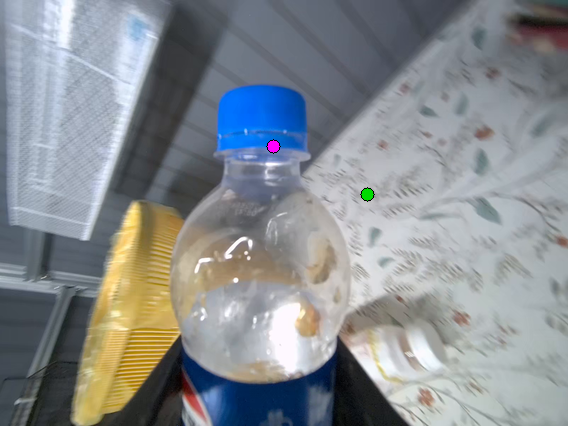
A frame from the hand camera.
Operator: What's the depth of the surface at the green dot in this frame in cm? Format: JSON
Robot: {"answer_cm": 40.7}
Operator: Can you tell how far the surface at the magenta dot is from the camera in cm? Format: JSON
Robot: {"answer_cm": 7.6}
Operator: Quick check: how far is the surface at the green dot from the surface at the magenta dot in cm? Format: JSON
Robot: {"answer_cm": 35.8}
